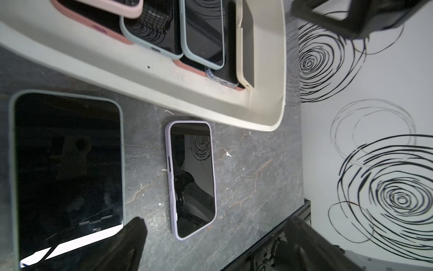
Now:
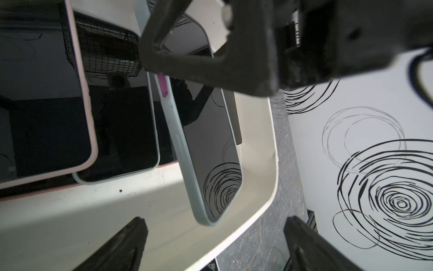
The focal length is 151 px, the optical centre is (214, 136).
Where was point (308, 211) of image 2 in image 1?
[305, 200]
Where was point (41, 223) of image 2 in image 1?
[91, 52]
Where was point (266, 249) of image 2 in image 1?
[258, 201]
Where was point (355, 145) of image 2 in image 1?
[364, 137]
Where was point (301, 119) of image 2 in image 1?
[313, 108]
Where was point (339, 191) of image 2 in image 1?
[339, 182]
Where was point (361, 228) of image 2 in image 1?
[355, 222]
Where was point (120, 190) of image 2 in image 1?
[148, 67]
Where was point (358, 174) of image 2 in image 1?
[362, 166]
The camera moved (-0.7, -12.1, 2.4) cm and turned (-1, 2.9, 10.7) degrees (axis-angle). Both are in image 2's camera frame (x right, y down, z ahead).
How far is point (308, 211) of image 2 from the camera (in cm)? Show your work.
In image 1: (305, 200)
Lens distortion: small, but non-square pixels can throw off triangulation
Depth ~ 59.8 cm
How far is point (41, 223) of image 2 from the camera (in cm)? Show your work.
In image 1: (91, 52)
Lens distortion: small, but non-square pixels can throw off triangulation
Depth ~ 12.0 cm
